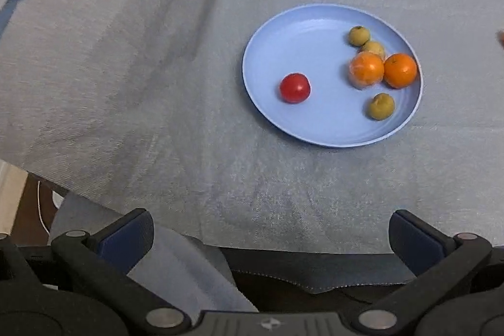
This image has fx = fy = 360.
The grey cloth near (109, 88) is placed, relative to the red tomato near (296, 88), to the left in this shot.
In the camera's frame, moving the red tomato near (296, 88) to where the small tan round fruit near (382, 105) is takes 8.6 centimetres right, 1.8 centimetres down and 1.1 centimetres back.
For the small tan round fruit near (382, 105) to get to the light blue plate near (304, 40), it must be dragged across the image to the left.
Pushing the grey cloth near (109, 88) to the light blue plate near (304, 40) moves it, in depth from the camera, farther
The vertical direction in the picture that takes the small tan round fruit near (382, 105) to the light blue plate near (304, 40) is up.
